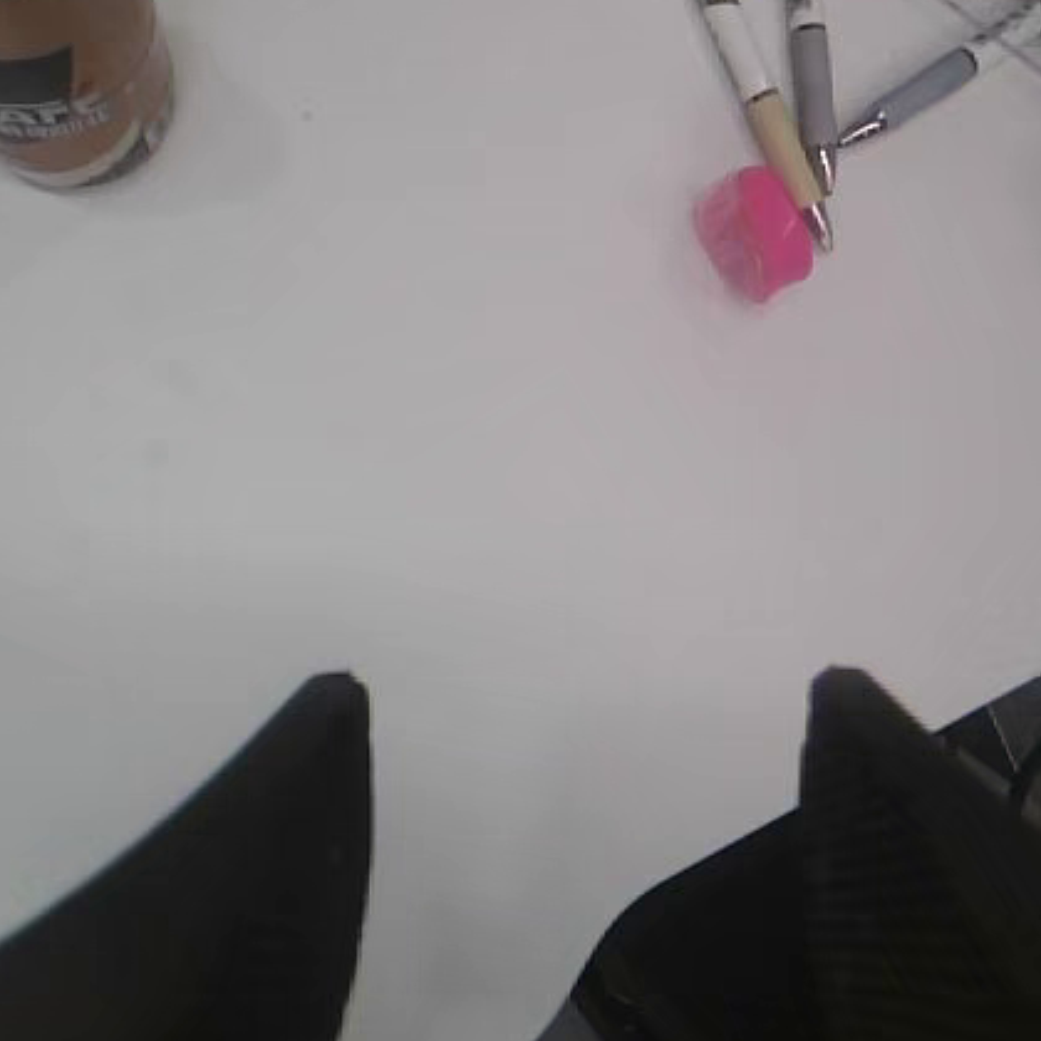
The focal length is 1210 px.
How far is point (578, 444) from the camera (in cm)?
37.8
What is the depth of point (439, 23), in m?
0.38
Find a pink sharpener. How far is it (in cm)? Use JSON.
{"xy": [754, 236], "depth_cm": 36.2}
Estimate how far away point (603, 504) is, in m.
0.38
